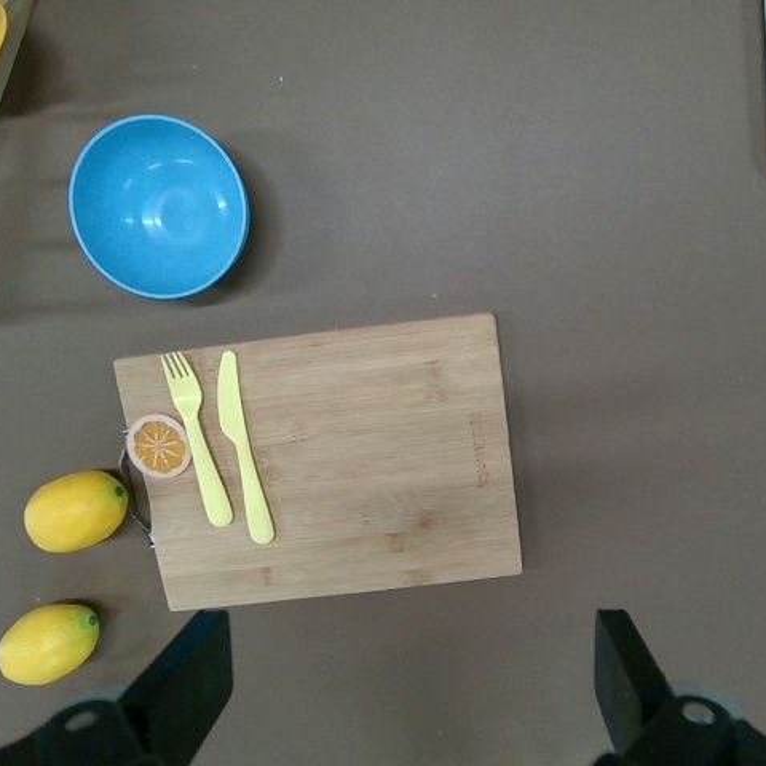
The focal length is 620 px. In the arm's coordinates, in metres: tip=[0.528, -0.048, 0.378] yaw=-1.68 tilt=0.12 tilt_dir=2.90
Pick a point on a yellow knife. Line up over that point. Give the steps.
Yellow knife: at (230, 399)
Spot straight below the gripper: (448, 370)
Error right in the picture ≈ -0.188 m
Error up in the picture ≈ -0.021 m
Picture right, in the arm's axes = (cos(yaw), sin(yaw)) = (cos(-1.68), sin(-1.68)) = (-0.109, -0.994)
Picture up, in the arm's axes = (-sin(yaw), cos(yaw)) = (0.994, -0.109)
Move = error right × picture right + error up × picture up = -0.188 × (-0.109, -0.994) + (-0.021) × (0.994, -0.109) = (0.000, 0.189) m
Target = tip + move = (0.528, -0.048) + (0.000, 0.189) = (0.528, 0.141) m
Length of the move = √(0.000² + 0.189²) = 0.189 m
Lined up before the move (within 0.02 m)? 0.189 ≥ 0.02, so no
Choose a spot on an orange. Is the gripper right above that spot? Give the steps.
Orange: at (155, 439)
Spot straight below the gripper: (448, 370)
Error right in the picture ≈ -0.257 m
Error up in the picture ≈ -0.054 m
Picture right, in the arm's axes = (cos(yaw), sin(yaw)) = (cos(-1.68), sin(-1.68)) = (-0.109, -0.994)
Picture up, in the arm's axes = (-sin(yaw), cos(yaw)) = (0.994, -0.109)
Move = error right × picture right + error up × picture up = -0.257 × (-0.109, -0.994) + (-0.054) × (0.994, -0.109) = (-0.026, 0.261) m
Target = tip + move = (0.528, -0.048) + (-0.026, 0.261) = (0.502, 0.213) m
Length of the move = √((-0.026)² + 0.261²) = 0.262 m
Lined up (within 0.02 m)? 0.262 ≥ 0.02, so no
